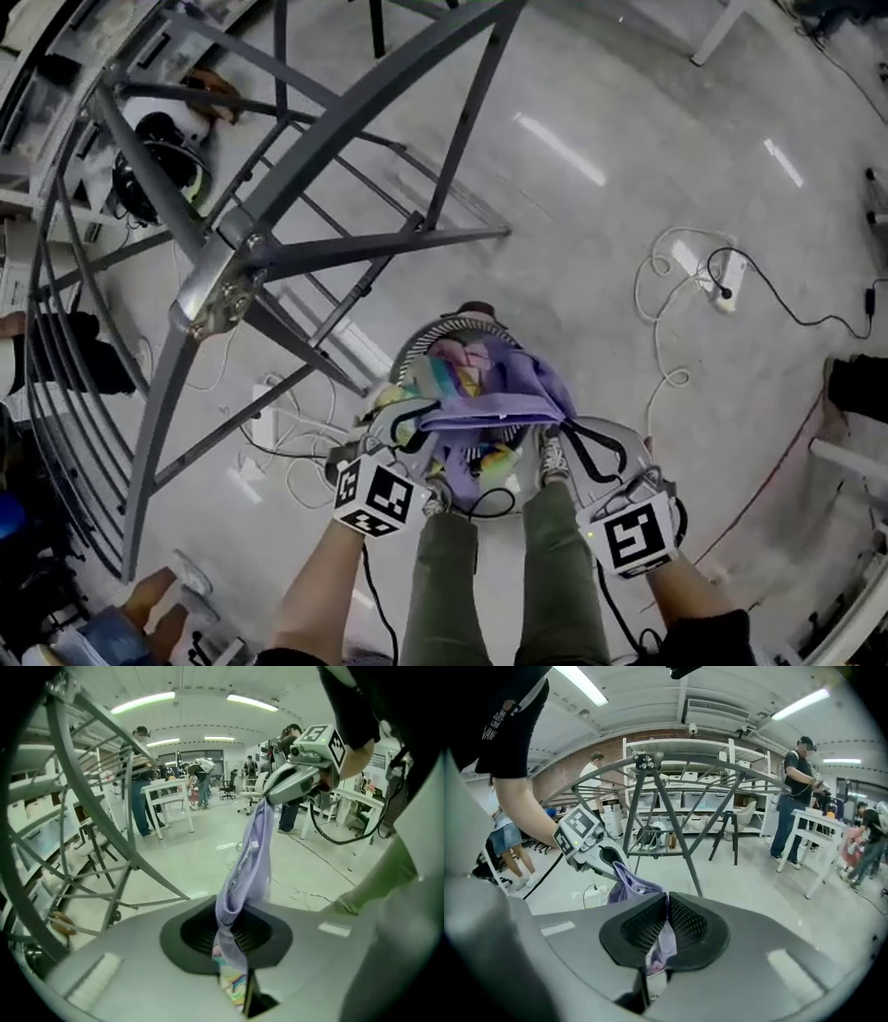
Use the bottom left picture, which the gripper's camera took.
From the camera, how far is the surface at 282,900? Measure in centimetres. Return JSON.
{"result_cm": 59.7}
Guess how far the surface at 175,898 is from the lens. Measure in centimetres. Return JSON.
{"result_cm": 58.4}
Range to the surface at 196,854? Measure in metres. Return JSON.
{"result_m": 1.132}
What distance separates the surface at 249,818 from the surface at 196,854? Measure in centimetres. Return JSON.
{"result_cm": 135.8}
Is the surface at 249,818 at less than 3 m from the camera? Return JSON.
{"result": true}
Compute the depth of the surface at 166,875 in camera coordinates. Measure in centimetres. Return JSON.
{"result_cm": 87.8}
